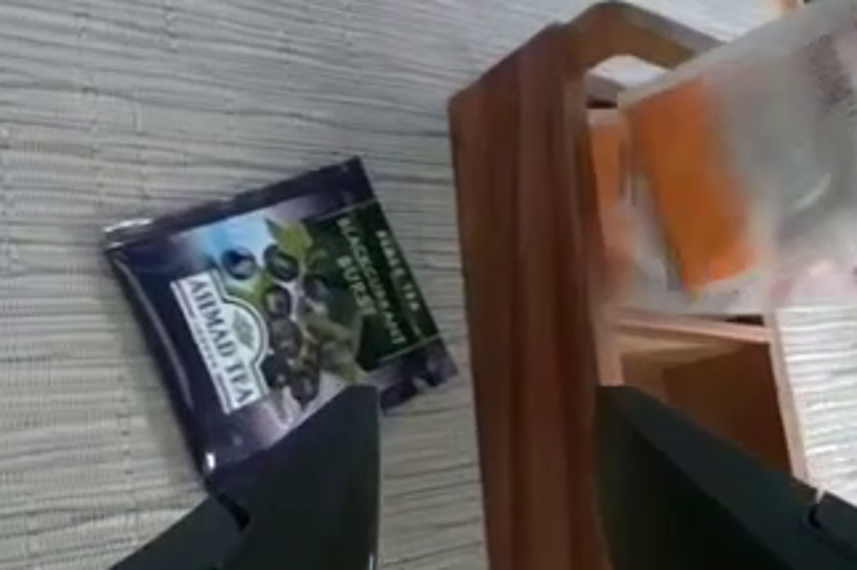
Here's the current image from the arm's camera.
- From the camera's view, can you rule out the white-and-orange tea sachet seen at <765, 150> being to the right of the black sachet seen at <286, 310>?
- No
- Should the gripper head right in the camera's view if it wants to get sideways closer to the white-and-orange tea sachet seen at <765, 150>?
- Yes
